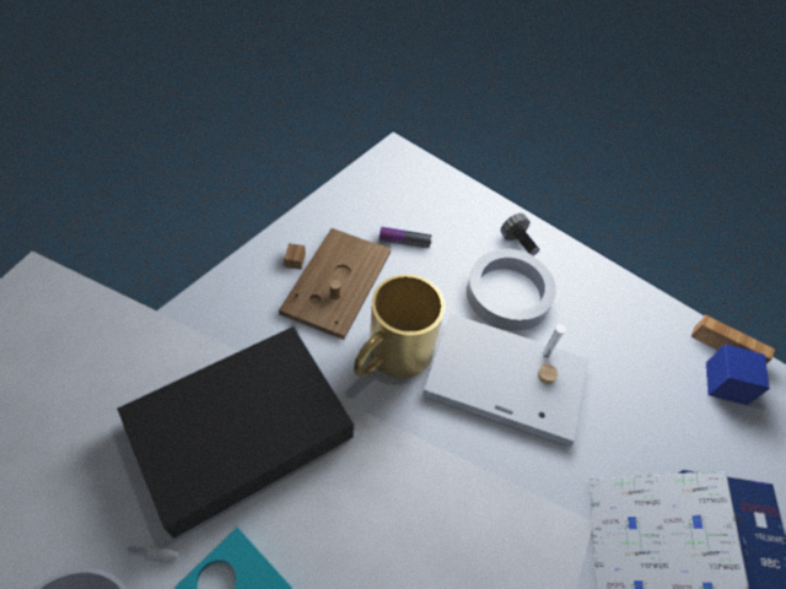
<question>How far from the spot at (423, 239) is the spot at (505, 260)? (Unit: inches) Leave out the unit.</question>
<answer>4.0</answer>
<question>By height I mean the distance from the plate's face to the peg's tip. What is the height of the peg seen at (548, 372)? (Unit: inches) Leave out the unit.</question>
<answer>0.3</answer>
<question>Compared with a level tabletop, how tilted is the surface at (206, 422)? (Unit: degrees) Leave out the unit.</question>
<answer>0</answer>
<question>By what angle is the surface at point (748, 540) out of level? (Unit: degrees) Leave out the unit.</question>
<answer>0</answer>
